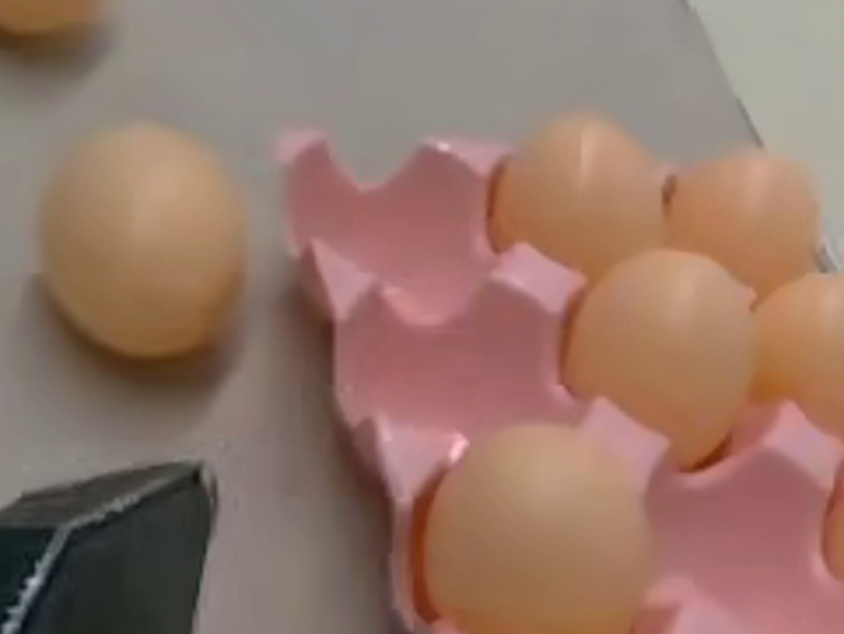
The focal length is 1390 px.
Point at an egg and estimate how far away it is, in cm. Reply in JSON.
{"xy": [141, 222], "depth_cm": 25.0}
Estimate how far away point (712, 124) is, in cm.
42.3
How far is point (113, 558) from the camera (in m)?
0.08
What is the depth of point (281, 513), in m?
0.26
